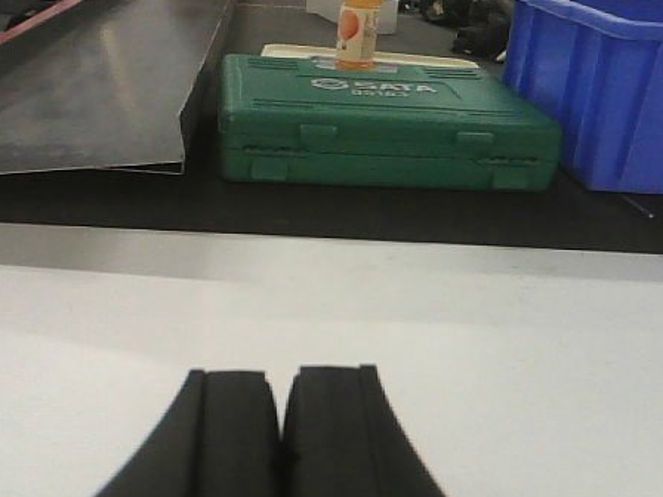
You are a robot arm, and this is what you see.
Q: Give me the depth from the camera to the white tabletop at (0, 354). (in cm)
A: 48.6
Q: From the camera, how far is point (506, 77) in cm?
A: 99.7
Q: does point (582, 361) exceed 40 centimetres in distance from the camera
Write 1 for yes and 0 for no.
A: 1
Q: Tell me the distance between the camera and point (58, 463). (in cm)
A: 40.1
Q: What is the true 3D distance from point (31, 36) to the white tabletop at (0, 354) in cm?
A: 78.7
